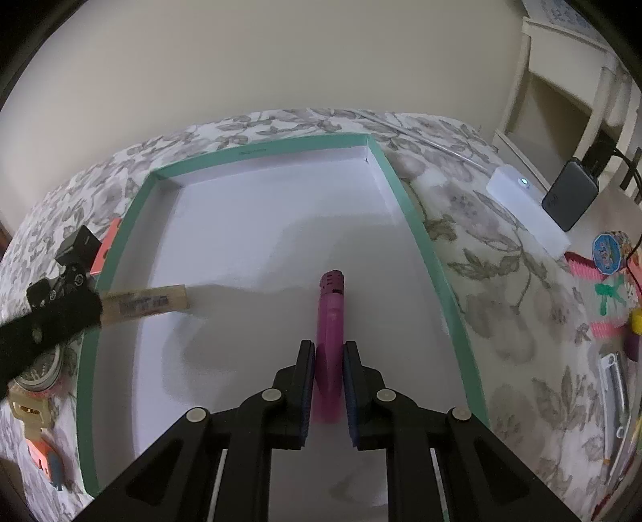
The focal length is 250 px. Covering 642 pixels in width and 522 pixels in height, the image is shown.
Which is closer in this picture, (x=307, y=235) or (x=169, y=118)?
(x=307, y=235)

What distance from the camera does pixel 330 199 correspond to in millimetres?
197

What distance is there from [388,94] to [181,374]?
454mm

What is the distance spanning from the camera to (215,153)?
203 mm

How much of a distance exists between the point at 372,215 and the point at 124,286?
0.695ft

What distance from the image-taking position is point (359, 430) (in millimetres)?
68

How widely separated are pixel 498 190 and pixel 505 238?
66 millimetres

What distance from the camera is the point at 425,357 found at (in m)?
0.13

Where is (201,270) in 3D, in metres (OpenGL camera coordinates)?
(-0.090, 0.009, -0.163)

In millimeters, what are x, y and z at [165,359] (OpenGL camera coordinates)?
(-103, -49, -129)

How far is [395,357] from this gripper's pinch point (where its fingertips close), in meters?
0.04

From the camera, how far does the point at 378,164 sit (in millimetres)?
199

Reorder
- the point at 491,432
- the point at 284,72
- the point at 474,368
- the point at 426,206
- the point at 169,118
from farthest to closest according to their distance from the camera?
the point at 169,118
the point at 284,72
the point at 426,206
the point at 474,368
the point at 491,432

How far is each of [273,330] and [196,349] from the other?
0.168 ft

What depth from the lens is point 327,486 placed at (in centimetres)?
9.5

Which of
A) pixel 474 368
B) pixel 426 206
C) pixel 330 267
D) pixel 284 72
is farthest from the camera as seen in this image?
pixel 284 72

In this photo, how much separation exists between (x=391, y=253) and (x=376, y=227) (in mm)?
26

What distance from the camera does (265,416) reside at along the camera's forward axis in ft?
0.23

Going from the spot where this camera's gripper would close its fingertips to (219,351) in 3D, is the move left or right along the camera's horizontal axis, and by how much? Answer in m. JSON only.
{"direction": "left", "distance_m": 0.064}

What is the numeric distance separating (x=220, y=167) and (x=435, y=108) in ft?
1.21

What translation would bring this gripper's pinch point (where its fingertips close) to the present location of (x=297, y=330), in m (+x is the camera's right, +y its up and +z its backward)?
(-0.017, 0.009, -0.011)

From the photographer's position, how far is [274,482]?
95 millimetres

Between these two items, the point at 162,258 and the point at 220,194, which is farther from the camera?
the point at 220,194

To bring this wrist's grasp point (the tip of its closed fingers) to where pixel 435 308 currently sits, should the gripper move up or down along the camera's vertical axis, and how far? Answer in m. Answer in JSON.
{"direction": "up", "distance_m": 0.022}

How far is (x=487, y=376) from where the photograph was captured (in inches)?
4.85

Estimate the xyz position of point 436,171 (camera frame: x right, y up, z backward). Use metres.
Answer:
(0.120, 0.120, -0.228)

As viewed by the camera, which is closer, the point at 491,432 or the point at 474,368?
the point at 491,432
